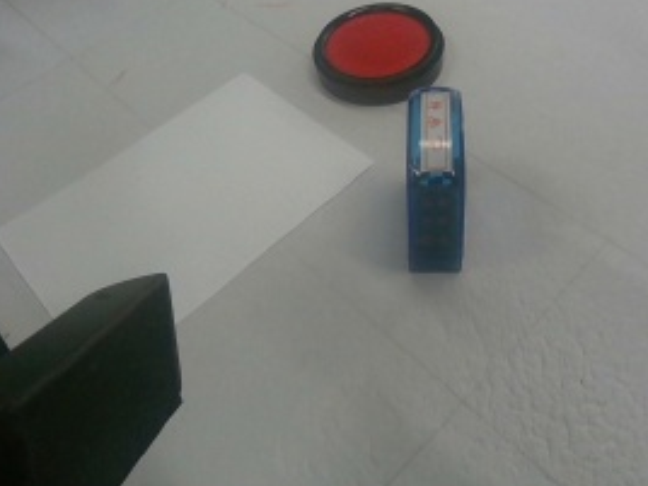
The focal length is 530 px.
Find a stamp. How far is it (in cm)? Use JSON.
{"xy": [434, 182], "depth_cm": 17.1}
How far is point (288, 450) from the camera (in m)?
0.183
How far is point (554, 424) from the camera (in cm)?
18.0
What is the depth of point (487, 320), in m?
0.203
